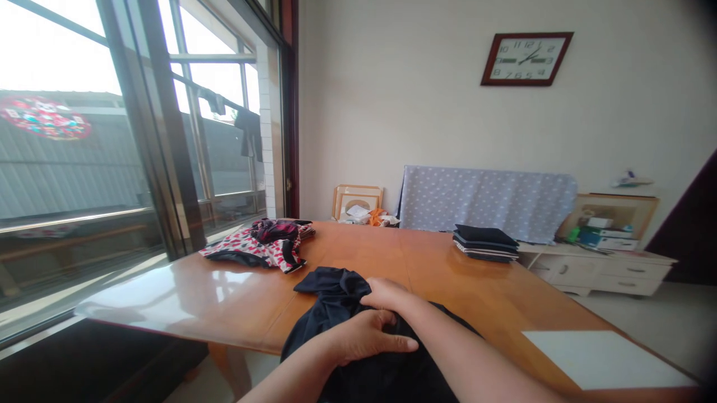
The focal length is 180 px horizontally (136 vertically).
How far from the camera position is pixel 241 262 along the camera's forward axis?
580 mm

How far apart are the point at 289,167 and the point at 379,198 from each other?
888 mm

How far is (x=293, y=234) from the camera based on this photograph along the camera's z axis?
717mm

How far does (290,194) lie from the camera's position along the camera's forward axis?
1639 millimetres

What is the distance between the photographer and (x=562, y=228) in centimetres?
167.9

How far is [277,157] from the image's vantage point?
1.50 m

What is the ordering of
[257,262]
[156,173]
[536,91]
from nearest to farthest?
[257,262]
[156,173]
[536,91]

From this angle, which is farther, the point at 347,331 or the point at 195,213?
the point at 195,213

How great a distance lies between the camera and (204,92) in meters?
1.66

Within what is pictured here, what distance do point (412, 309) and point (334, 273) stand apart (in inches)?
10.13

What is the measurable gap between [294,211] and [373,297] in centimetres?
150.8

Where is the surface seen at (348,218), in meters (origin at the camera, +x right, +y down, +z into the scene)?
(-0.111, 0.141, 1.657)

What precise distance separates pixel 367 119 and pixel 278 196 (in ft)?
4.03

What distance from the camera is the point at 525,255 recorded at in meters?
1.84

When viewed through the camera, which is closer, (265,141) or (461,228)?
(461,228)

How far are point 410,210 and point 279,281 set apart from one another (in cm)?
126.2

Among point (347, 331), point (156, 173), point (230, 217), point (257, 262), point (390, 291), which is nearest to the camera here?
point (347, 331)

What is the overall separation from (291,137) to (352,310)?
62.16 inches

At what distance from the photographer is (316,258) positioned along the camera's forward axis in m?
0.65

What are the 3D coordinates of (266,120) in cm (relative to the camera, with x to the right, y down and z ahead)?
(-73.0, -89.8, 139.9)

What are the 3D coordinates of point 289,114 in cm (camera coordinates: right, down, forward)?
(-55.0, -95.3, 138.4)

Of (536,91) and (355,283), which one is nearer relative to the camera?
(355,283)

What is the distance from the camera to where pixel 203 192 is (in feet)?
8.16
